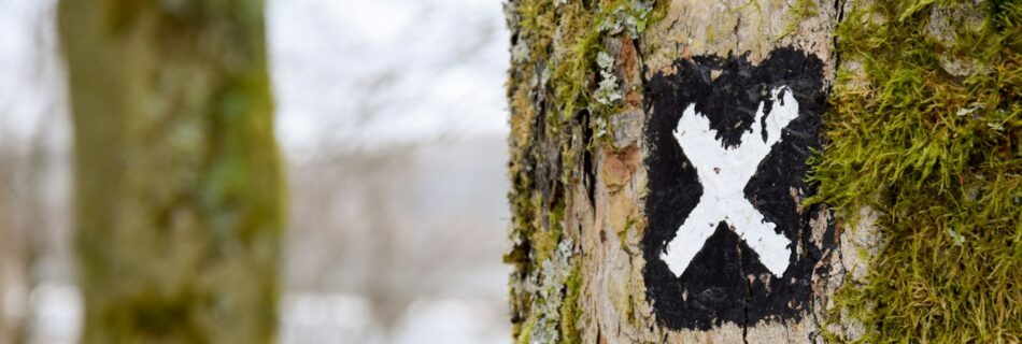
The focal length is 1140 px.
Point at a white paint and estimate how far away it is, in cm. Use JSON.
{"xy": [729, 185], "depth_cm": 61.3}
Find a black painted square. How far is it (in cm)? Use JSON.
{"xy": [767, 189], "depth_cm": 60.2}
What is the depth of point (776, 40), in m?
0.596
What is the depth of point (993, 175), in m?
0.554
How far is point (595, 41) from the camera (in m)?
0.659
